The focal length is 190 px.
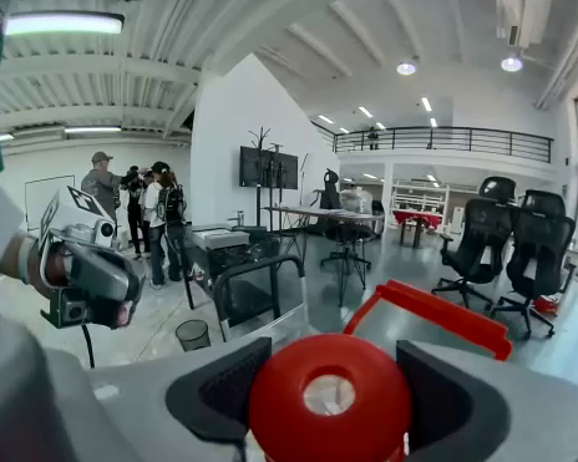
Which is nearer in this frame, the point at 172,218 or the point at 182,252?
the point at 182,252

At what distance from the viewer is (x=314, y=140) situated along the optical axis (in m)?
4.42

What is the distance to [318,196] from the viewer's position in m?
4.40

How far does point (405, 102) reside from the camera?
5.62 metres

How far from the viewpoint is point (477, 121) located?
138.23 inches

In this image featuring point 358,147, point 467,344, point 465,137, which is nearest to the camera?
point 467,344

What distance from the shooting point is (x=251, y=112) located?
10.402ft

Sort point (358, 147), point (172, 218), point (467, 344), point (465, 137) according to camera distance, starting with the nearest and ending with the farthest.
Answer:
point (467, 344) < point (172, 218) < point (465, 137) < point (358, 147)

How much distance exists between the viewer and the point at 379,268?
223.8 cm

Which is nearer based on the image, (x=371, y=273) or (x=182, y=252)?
(x=182, y=252)

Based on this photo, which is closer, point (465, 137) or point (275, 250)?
point (275, 250)

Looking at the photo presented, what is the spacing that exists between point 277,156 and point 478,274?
3475mm

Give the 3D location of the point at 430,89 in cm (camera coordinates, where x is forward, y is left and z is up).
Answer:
(441.3, -441.0, 501.9)

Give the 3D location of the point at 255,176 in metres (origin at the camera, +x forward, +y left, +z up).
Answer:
(3.377, 0.601, 0.971)

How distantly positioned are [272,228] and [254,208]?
19.87 inches

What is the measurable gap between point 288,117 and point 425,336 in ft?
14.30

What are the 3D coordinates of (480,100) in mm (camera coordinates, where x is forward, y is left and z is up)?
(3280, -5485, 4313)

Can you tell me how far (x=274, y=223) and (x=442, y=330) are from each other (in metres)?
3.39

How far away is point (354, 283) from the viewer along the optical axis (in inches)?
72.47

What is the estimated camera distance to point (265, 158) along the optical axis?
3374mm

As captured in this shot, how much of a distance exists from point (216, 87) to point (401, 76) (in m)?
6.05

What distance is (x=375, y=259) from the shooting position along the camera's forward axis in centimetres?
260.9

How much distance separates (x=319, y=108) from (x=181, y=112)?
6.58 meters
